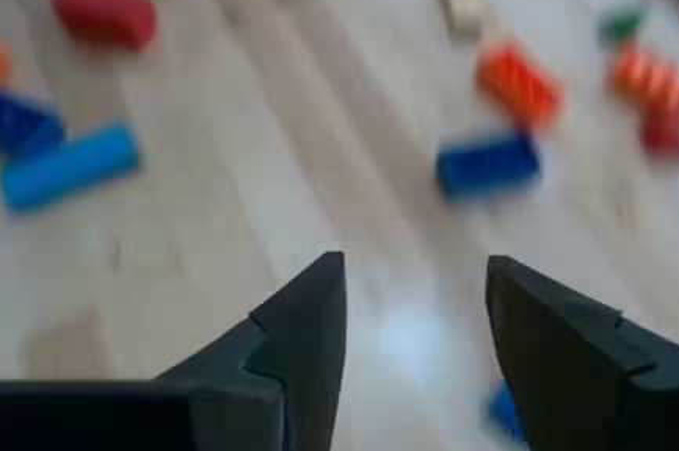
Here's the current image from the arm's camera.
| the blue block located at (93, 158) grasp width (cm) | 2.8 |
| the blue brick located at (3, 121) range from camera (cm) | 30.4 |
